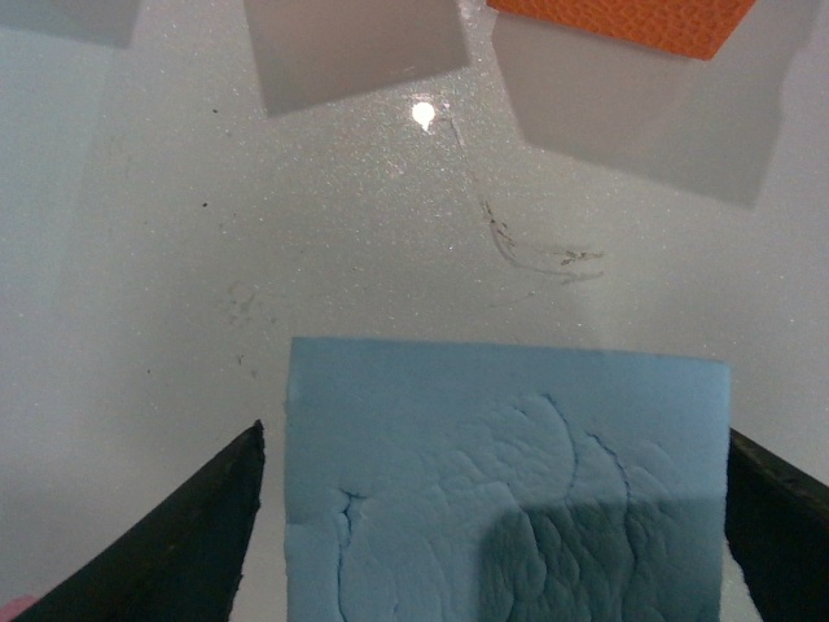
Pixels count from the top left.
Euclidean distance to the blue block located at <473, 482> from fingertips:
32 mm
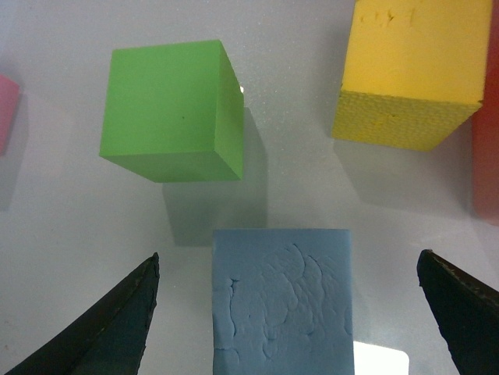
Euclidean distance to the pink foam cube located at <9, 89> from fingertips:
266 mm
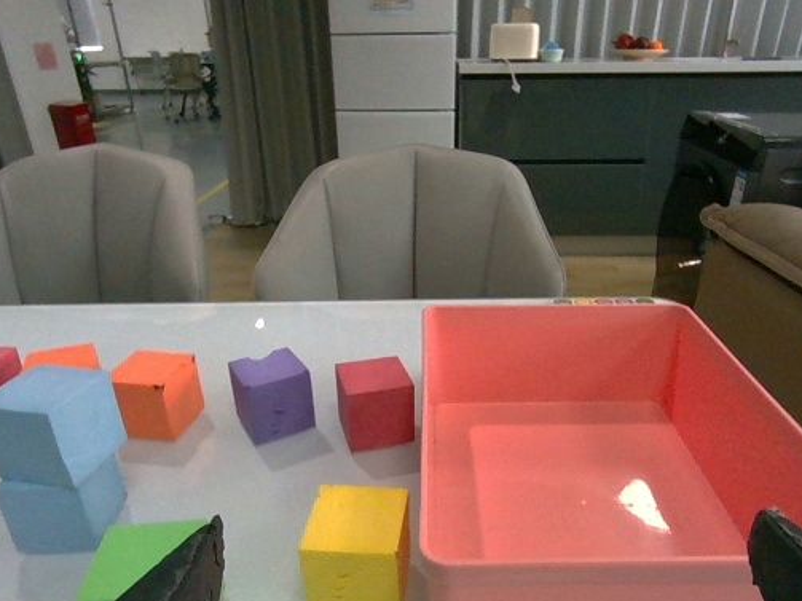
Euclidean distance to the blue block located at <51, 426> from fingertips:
392 mm
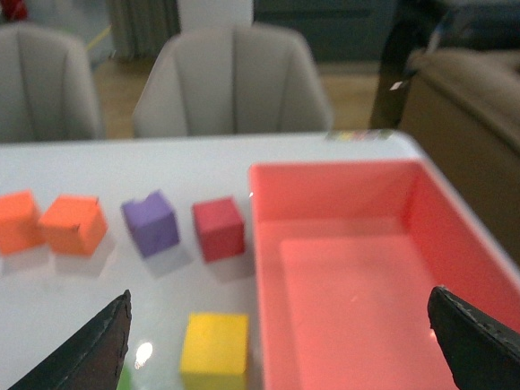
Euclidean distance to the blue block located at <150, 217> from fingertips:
401 mm
